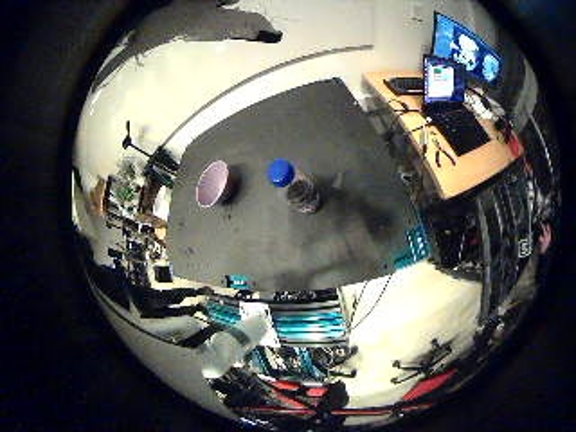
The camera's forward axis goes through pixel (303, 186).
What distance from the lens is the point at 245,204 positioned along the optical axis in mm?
430

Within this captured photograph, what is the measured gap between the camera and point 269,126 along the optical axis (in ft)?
1.848

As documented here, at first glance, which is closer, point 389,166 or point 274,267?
point 274,267

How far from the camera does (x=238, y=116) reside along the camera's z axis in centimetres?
69.6

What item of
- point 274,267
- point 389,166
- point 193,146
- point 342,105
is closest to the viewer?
point 274,267

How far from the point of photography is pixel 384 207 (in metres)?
0.327

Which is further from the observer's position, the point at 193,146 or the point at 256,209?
the point at 193,146

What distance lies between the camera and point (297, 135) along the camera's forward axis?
49.4 cm

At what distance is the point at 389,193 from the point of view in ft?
1.106

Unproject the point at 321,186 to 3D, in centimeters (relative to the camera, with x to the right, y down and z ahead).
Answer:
(1.8, 0.5, 39.2)

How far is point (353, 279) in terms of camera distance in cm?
27.7

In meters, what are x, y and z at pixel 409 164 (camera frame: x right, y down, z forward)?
(0.775, -0.163, 0.986)

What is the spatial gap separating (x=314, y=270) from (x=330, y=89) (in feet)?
2.414

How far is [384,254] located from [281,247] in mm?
263

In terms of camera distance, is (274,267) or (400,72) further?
(400,72)

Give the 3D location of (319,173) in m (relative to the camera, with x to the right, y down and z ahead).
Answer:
(0.014, -0.033, 0.409)

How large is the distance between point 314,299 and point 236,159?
608 mm

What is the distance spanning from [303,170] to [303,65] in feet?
1.941

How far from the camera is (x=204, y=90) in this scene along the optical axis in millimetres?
544

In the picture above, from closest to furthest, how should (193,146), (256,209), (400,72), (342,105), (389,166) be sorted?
(389,166)
(256,209)
(342,105)
(400,72)
(193,146)

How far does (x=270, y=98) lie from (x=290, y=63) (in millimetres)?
220

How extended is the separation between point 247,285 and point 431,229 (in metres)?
1.109

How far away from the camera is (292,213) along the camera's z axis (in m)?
0.380
